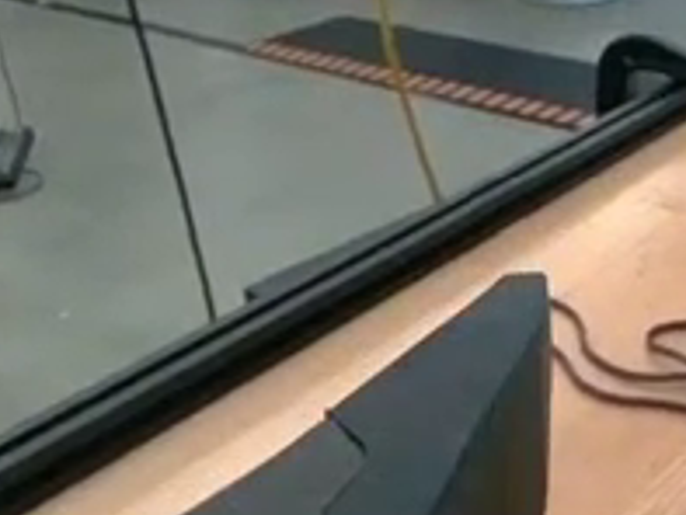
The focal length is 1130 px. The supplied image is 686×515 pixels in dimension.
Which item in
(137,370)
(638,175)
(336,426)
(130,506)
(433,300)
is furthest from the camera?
(638,175)

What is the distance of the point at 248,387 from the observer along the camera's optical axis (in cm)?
45.2

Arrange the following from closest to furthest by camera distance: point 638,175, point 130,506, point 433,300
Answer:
point 130,506, point 433,300, point 638,175

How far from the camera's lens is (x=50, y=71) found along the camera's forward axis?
12.386 feet

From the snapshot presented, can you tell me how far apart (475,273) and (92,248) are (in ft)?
7.04

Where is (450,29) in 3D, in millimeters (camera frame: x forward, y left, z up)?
(3743, -361, 762)

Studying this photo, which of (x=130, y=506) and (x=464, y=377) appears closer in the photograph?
(x=464, y=377)

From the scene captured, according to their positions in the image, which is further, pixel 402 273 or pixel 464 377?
pixel 402 273

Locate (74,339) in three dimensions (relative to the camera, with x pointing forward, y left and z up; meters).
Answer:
(2.244, 0.473, -0.142)

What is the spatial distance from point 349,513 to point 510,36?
3699 millimetres

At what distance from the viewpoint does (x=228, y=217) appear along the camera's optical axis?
8.687 feet

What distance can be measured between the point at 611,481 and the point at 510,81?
297.9 cm

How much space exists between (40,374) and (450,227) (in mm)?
1717

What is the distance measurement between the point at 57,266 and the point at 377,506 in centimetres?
252.8

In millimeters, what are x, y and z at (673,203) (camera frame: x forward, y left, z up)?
(565, -170, 27)

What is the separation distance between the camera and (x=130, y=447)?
16.67 inches

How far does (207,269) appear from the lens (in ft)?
7.96

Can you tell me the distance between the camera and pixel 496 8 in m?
3.98

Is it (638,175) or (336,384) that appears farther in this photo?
(638,175)

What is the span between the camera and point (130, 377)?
0.43m

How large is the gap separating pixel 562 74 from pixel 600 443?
2.97 metres

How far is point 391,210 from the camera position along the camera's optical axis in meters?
2.60

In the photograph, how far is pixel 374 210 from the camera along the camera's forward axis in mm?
2606
